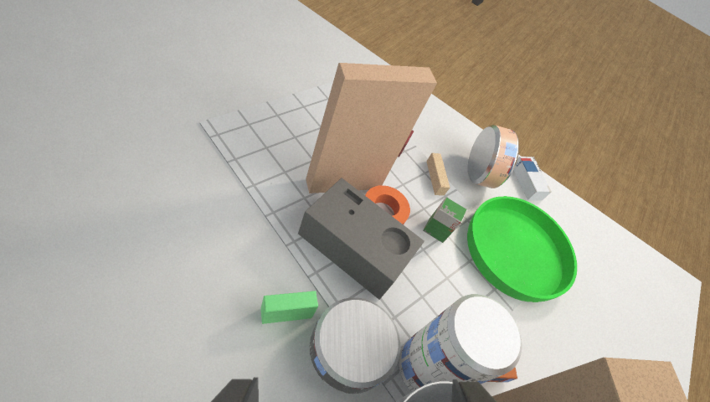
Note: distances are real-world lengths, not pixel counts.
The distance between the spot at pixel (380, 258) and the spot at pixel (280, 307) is 11cm.
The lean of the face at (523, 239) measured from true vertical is 90 degrees.
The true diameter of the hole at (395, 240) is 3cm.
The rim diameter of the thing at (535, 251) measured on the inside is 14cm.
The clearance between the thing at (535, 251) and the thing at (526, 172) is 3cm.
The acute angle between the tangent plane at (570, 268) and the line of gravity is 8 degrees.
